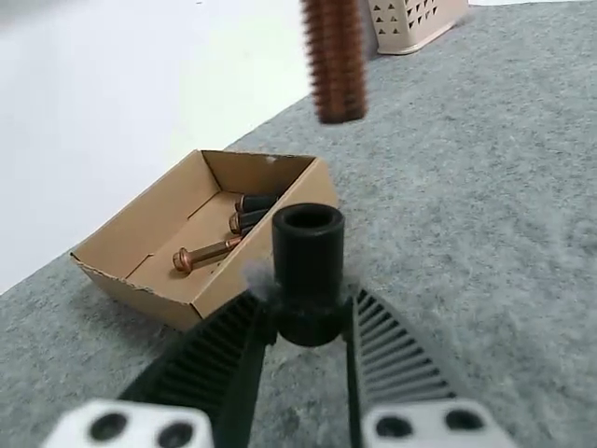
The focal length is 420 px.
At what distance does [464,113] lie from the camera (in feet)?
1.300

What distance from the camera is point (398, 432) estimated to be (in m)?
0.074

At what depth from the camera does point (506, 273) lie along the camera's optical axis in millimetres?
244

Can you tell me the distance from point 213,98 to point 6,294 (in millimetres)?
296

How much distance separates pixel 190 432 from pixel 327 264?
5.3 cm

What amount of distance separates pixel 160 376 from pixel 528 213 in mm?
260

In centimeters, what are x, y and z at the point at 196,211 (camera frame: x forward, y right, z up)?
(41.1, -10.1, 1.2)

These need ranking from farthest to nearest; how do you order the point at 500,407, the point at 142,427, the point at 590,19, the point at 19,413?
the point at 590,19
the point at 19,413
the point at 500,407
the point at 142,427

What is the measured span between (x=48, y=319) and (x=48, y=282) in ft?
0.196

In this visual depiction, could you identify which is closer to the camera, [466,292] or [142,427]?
[142,427]

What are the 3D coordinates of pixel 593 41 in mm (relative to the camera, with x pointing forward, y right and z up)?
(427, 301, 187)

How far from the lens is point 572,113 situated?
13.49 inches

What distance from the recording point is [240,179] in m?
0.402

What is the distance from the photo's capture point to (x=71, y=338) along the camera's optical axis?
12.85 inches

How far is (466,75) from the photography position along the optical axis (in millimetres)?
457

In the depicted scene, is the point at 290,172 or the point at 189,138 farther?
the point at 189,138

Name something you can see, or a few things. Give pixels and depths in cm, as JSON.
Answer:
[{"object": "beige perforated basket", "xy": [411, 14], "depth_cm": 54.6}, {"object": "box", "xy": [141, 252], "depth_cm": 37.1}]

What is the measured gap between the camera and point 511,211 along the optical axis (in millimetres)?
280
